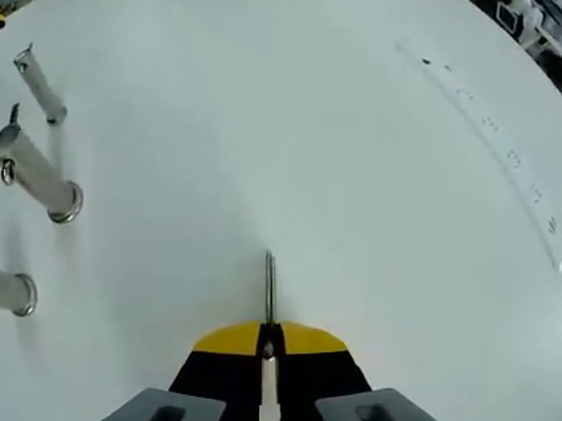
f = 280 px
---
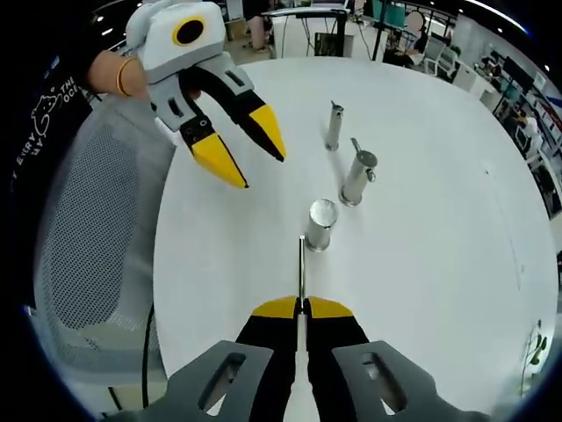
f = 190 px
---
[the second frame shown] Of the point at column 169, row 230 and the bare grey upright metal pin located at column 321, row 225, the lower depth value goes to the bare grey upright metal pin located at column 321, row 225.
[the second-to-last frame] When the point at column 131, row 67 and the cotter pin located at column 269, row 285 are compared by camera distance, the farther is the point at column 131, row 67.
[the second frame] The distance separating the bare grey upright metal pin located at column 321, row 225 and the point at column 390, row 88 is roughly 42.1 cm.
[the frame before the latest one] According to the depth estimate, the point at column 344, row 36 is 23.3 cm from the camera.
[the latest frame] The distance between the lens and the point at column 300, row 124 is 25.3 cm.
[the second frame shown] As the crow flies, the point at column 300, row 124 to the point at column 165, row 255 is 25.2 cm.
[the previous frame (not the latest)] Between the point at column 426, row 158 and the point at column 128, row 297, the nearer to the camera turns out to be the point at column 128, row 297.
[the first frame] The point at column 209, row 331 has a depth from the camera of 11.9 cm.
